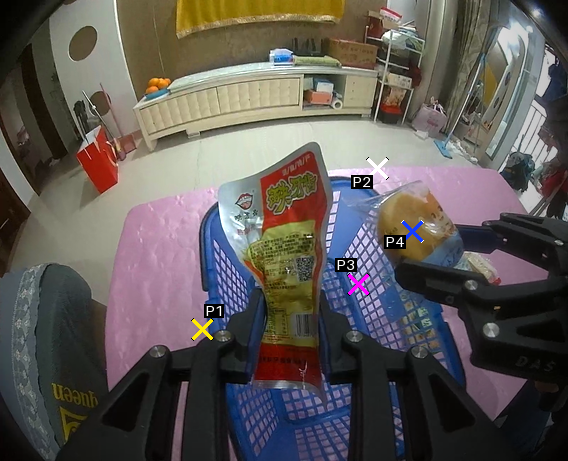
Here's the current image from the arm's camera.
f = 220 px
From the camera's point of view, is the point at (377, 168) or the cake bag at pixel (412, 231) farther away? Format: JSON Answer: {"result": "point at (377, 168)"}
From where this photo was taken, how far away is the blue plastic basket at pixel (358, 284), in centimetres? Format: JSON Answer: {"result_cm": 26.0}
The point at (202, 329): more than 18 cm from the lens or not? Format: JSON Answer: {"result": true}
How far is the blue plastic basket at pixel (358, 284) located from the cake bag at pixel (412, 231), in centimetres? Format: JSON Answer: {"result_cm": 16.2}
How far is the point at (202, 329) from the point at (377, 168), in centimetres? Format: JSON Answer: {"result_cm": 44.5}
